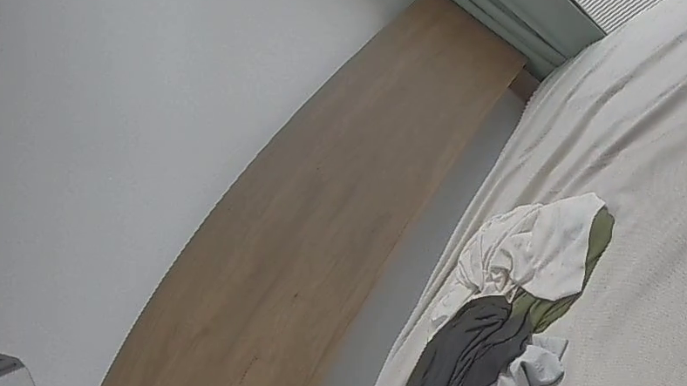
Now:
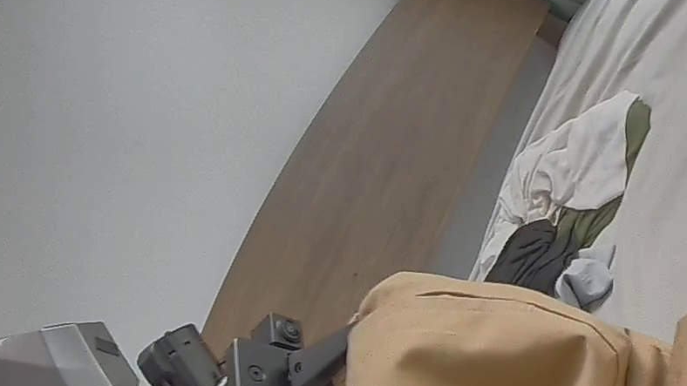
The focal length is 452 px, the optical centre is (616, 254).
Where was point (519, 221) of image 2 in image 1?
[475, 290]
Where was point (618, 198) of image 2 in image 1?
[574, 296]
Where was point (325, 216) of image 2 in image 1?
[276, 231]
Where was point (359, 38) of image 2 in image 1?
[338, 55]
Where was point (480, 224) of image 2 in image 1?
[424, 269]
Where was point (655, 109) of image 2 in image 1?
[618, 222]
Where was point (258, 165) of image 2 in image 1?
[216, 164]
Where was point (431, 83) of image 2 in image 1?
[400, 117]
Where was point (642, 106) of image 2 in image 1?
[607, 215]
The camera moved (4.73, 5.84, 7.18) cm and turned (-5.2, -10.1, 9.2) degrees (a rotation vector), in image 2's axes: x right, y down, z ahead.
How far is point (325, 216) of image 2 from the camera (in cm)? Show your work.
Same point in image 1: (276, 231)
Lens distortion: too large to triangulate
Estimated depth ≈ 87.7 cm
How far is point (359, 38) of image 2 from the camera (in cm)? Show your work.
Same point in image 1: (338, 55)
Lens distortion: too large to triangulate
Estimated depth ≈ 106.7 cm
